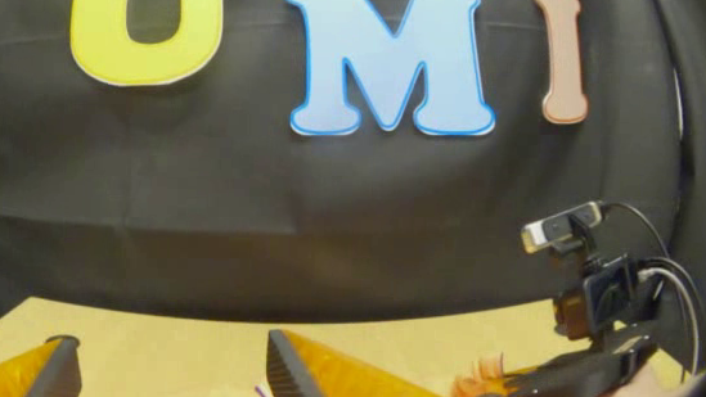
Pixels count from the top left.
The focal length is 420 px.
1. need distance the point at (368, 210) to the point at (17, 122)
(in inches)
28.0 inches
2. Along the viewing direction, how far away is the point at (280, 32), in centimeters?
67.9 centimeters
